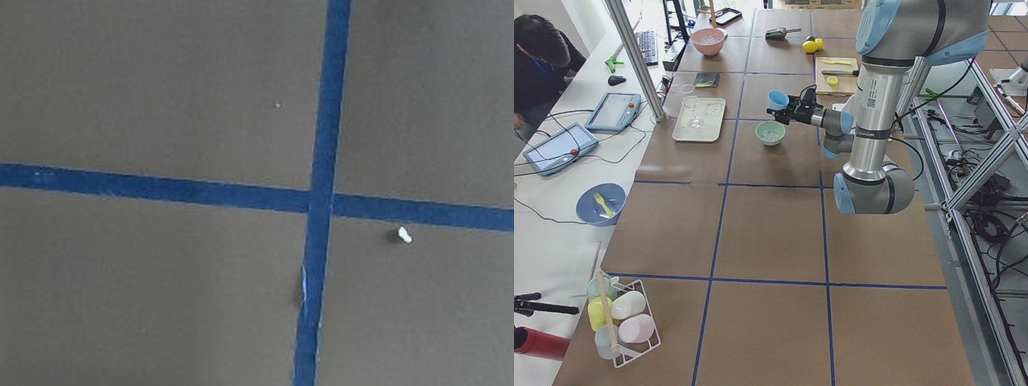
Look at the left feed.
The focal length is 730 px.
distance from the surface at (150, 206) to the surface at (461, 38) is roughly 15cm
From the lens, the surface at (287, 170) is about 32cm away.
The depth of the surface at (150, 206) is 32cm.
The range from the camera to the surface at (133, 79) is 33cm.
